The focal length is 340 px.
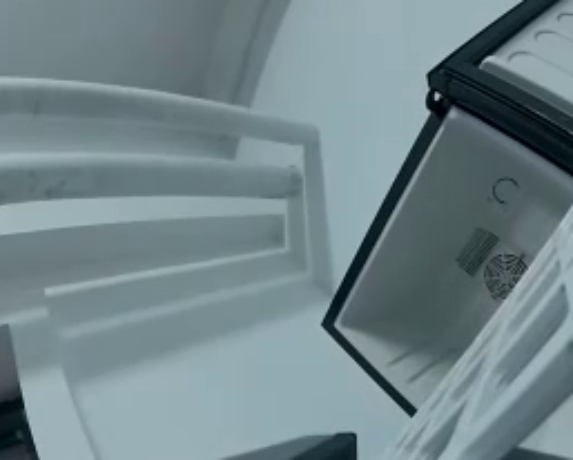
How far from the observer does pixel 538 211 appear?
0.449 meters

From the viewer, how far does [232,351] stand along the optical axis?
39.92 inches

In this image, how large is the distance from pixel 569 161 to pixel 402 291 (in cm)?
39.9

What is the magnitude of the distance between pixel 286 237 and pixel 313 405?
2.560 ft

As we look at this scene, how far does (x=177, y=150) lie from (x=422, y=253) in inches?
55.15

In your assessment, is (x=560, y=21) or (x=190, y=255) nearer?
(x=560, y=21)

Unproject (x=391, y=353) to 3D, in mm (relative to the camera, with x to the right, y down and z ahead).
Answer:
(162, 201, 502)

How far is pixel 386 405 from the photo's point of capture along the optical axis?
941 millimetres

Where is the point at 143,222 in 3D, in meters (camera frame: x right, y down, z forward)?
(-0.473, -0.031, 1.159)

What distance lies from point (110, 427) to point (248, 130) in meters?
0.947

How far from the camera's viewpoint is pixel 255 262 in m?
1.399

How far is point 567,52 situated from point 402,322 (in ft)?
1.650

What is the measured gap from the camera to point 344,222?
1221 mm

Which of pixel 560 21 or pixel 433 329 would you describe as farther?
pixel 433 329

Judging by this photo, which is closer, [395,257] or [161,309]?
[395,257]

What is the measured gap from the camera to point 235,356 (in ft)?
3.295

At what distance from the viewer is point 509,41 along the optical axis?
0.322 meters

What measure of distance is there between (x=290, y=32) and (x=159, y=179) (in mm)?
877

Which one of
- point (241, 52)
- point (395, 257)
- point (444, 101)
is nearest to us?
point (444, 101)

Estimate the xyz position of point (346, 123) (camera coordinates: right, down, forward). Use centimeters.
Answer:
(20.1, -38.3, 119.6)

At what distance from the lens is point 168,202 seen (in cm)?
128.9

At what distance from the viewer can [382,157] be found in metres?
1.071

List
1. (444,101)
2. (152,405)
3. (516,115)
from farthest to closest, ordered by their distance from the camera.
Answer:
(152,405), (444,101), (516,115)
